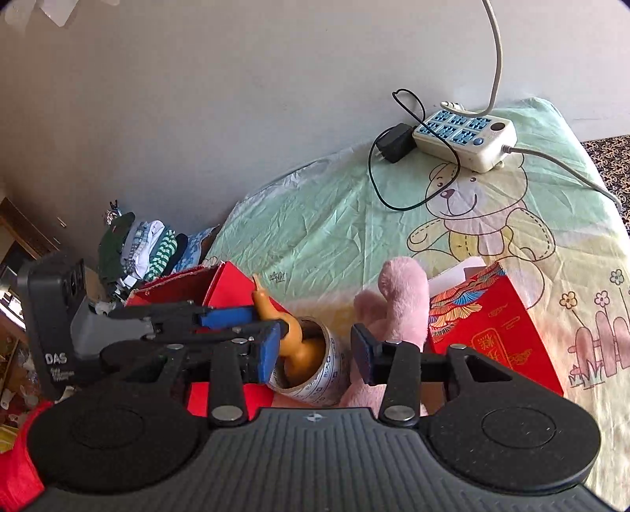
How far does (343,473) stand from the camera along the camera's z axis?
0.038m

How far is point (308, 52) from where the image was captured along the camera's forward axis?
16.92 inches

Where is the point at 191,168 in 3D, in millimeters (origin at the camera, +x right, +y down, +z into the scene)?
(-342, -243, 736)

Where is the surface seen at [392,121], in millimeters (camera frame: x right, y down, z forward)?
(144, -253, 498)

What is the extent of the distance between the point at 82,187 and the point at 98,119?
0.491m

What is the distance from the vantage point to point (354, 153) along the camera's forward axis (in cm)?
53.6

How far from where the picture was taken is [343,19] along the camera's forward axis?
365 mm

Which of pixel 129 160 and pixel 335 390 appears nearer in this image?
pixel 335 390

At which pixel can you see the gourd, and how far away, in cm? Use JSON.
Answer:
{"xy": [293, 346], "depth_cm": 25.9}

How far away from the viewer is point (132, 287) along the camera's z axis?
0.686m

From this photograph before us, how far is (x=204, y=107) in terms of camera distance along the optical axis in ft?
1.869

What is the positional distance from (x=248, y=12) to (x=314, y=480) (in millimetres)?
592

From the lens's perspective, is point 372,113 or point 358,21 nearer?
point 358,21

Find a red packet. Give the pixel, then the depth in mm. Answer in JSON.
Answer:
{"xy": [496, 334], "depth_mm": 181}

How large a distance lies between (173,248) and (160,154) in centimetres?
27.7

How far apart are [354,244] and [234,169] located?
17.58 inches

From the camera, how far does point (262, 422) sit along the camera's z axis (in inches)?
2.04

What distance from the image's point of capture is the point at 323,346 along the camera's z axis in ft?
0.892

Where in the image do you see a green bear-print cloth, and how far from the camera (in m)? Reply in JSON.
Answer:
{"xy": [354, 220], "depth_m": 0.434}

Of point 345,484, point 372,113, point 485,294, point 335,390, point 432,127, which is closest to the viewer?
point 345,484
